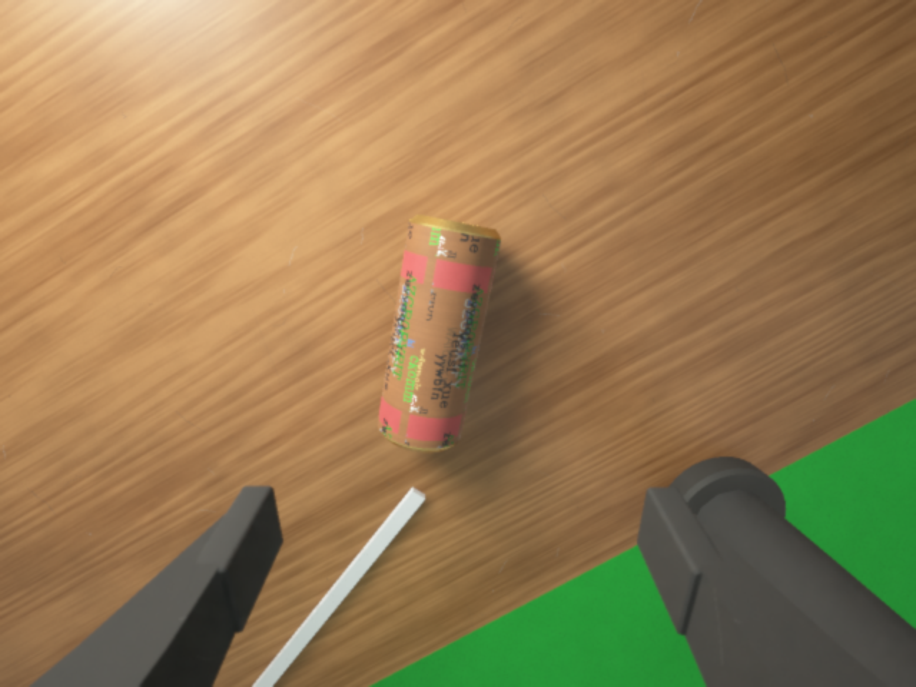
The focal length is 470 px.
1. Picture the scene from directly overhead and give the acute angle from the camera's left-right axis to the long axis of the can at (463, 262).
roughly 79°
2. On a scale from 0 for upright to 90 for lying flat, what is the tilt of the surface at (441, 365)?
roughly 82°
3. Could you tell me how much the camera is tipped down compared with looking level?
roughly 74°
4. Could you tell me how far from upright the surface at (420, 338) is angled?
roughly 66°
